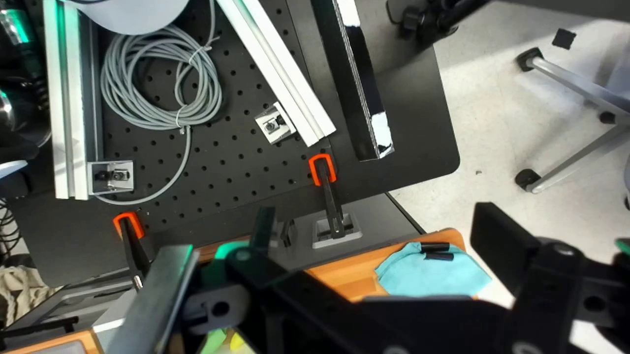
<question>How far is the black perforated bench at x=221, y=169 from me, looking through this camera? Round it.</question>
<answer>I'd say 0.47 metres.</answer>
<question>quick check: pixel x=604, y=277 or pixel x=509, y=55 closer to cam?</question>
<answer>Going with pixel x=604, y=277.</answer>
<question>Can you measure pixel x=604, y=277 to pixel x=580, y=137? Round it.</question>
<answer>1.32 metres or so.</answer>
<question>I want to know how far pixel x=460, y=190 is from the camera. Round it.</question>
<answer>About 1.20 metres.</answer>
